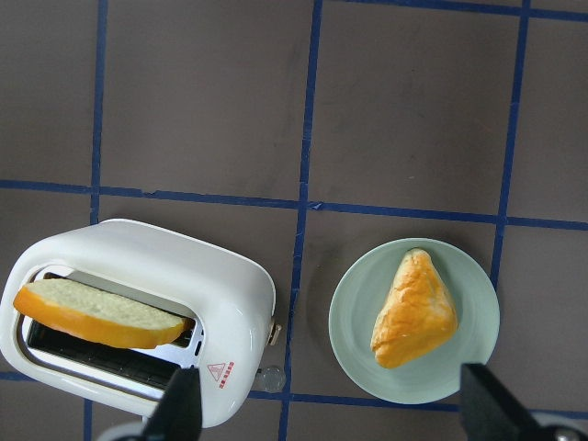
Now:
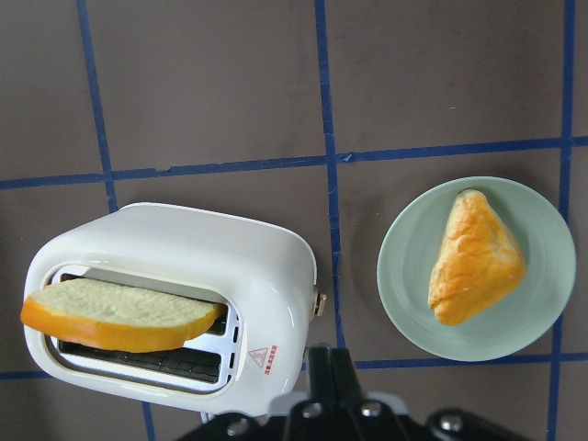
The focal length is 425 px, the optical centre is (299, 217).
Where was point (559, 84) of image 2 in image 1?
[500, 171]
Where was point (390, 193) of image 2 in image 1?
[349, 242]
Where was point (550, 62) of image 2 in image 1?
[494, 152]
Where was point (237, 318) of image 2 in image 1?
[202, 333]
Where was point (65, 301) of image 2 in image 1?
[57, 295]
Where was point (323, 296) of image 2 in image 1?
[279, 327]
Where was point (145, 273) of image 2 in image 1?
[126, 281]
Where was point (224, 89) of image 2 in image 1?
[217, 130]
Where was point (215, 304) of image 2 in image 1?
[184, 318]
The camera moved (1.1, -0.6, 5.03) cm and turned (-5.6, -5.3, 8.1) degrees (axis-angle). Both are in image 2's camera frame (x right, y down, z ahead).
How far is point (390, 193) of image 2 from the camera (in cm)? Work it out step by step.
In image 1: (349, 242)
Lens distortion: small
Corrected for the turn = (349, 242) rotated by (5.6, 5.3, -8.1) degrees = (389, 190)
Disparity in y = 190 - 193 = -3 px, too small to triangulate
Depth by eye: about 45.2 cm
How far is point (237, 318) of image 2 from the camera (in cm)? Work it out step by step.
In image 1: (202, 333)
Lens distortion: small
Corrected for the turn = (202, 333) rotated by (5.6, 5.3, -8.1) degrees = (258, 297)
Disparity in x = 258 - 237 = 21 px
Pixels from centre = 258 - 299 = -41 px
Depth = (focal length * move right - pixels from centre * move ahead) / disparity = (425 * 1.1 - (-41) * 5.03) / 21 = (467.5 - (-206.23)) / 21 = 673.73 / 21 = 32.1 cm
